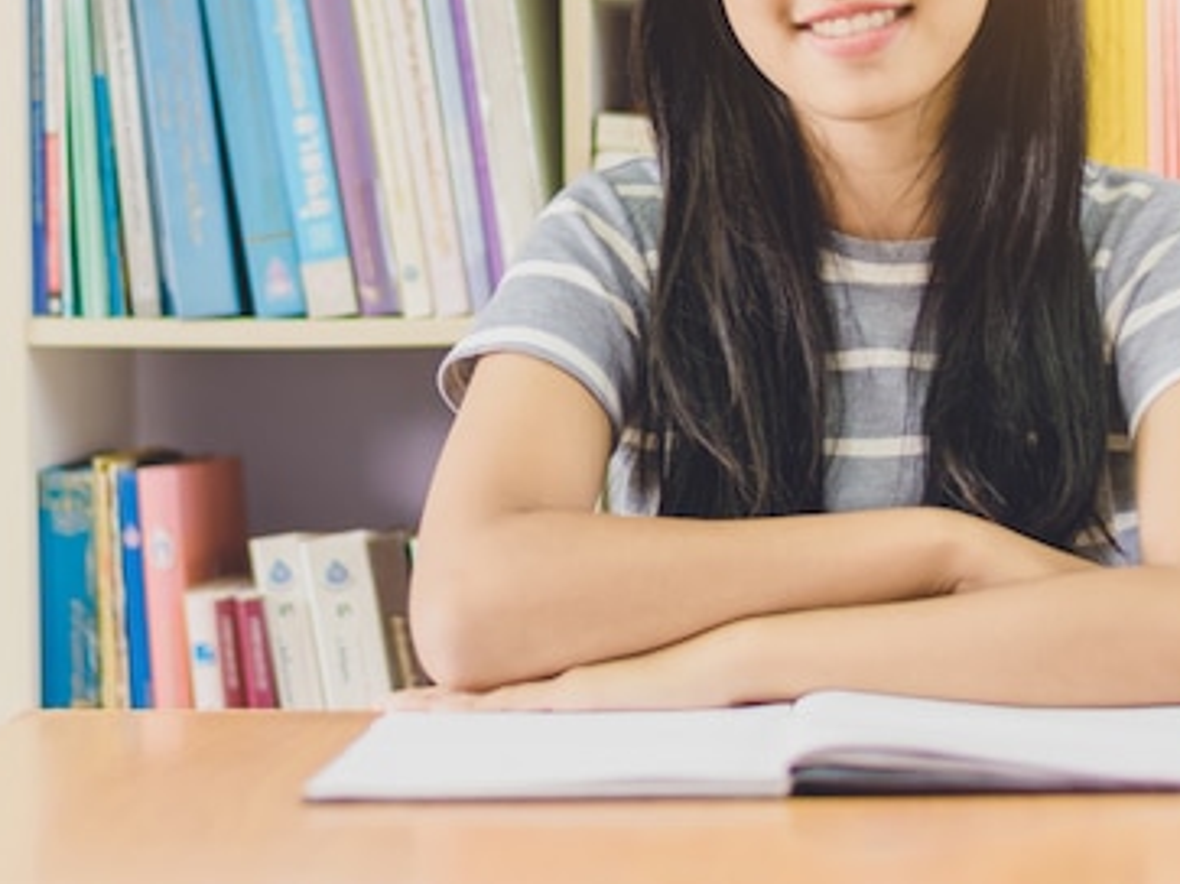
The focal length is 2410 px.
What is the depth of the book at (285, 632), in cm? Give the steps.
Opposite edges: (279, 533), (292, 709)
Actual size ≈ 13.3 cm
Size in the image = √((292 − 279)² + (709 − 533)²) = 176 px
Distance from the camera = focal length × actual size ÷ size in the image = 2410 × 13.3 ÷ 176 = 182.1 cm
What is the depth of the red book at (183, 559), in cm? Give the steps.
Opposite edges: (173, 461), (192, 706)
Actual size ≈ 18.9 cm
Size in the image = √((192 − 173)² + (706 − 461)²) = 246 px
Distance from the camera = focal length × actual size ÷ size in the image = 2410 × 18.9 ÷ 246 = 185.2 cm
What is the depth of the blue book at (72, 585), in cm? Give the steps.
Opposite edges: (67, 464), (70, 706)
Actual size ≈ 18.8 cm
Size in the image = √((70 − 67)² + (706 − 464)²) = 242 px
Distance from the camera = focal length × actual size ÷ size in the image = 2410 × 18.8 ÷ 242 = 187.2 cm
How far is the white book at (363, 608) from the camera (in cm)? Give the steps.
Opposite edges: (353, 530), (373, 708)
Actual size ≈ 13.5 cm
Size in the image = √((373 − 353)² + (708 − 530)²) = 179 px
Distance from the camera = focal length × actual size ÷ size in the image = 2410 × 13.5 ÷ 179 = 181.8 cm
